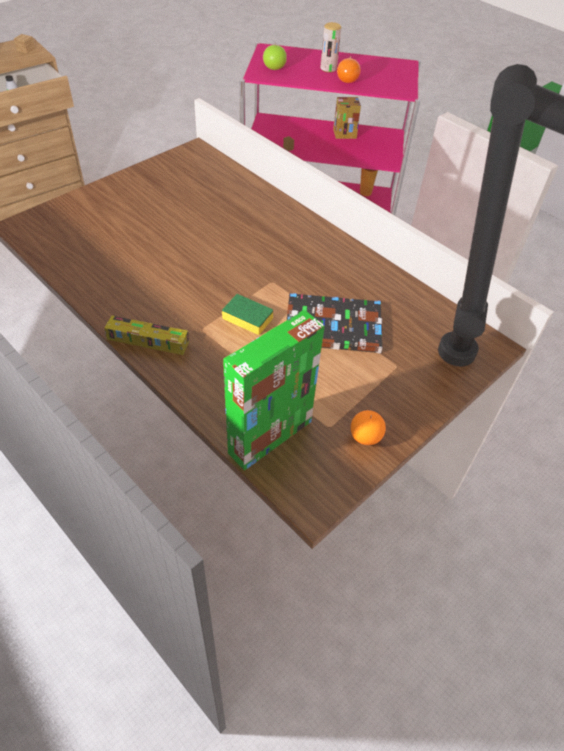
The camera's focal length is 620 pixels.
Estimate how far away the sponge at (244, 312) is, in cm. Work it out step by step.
True size ~ 11.7 cm
Edge pixels: (226, 304), (268, 323)
Size in pixels = sqrt((268 - 226)**2 + (323 - 304)**2) = 46 px
Distance = focal length * true size / size in pixels = 620 * 11.7 / 46 = 157.7 cm
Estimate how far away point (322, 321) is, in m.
1.544
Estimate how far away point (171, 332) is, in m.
1.472
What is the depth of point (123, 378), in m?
2.416
